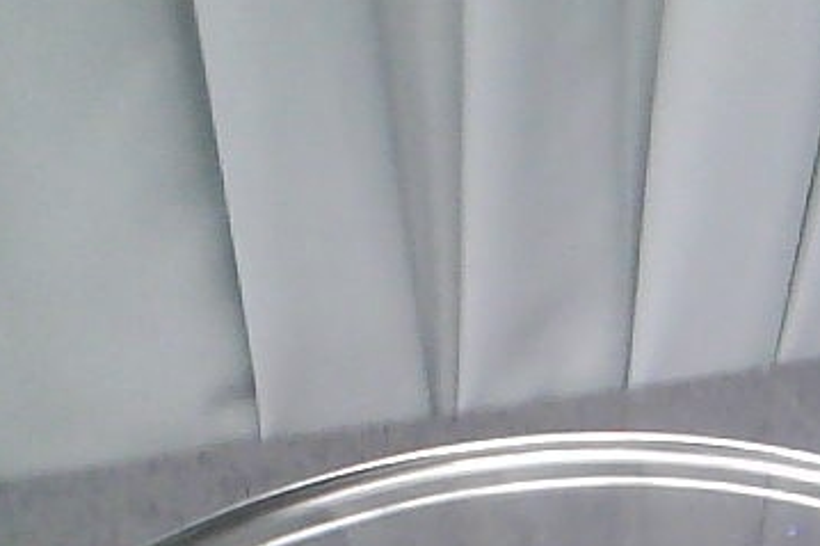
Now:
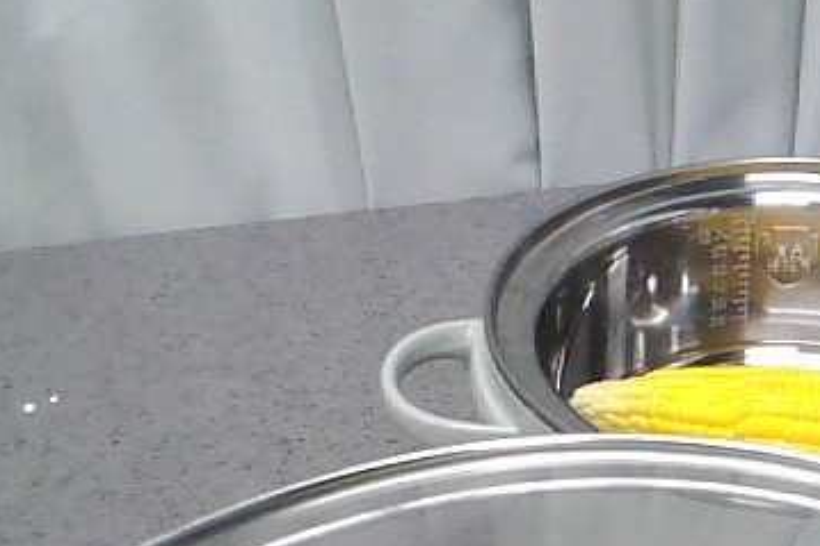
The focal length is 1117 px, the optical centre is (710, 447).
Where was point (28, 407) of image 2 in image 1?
out of view
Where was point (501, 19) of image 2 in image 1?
[180, 218]
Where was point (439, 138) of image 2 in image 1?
[89, 377]
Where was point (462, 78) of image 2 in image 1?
[121, 299]
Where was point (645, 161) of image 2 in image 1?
[417, 394]
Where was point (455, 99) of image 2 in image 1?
[112, 326]
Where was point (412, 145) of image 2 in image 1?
[43, 389]
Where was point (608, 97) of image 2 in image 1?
[359, 316]
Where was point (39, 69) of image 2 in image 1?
out of view
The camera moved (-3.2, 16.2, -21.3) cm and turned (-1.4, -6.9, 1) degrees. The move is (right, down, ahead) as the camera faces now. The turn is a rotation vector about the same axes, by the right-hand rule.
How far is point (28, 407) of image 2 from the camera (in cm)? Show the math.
In image 1: out of view, so can't triangulate
Estimated depth ≈ 56.3 cm
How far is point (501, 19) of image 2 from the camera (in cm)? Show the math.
In image 1: (180, 218)
Lens distortion: small
Corrected for the turn = (180, 218) rotated by (1.4, 6.9, -1) degrees = (331, 209)
Shift in y = 209 - 19 = 190 px
Pixels from centre = 209 - 447 = -238 px
Depth = (focal length · move down - pixels from centre · move ahead) / shift = (1117 · 16.2 - (-238) · (-21.3)) / 190 = (18095.4 - 5069.4) / 190 = 13026 / 190 = 68.6 cm
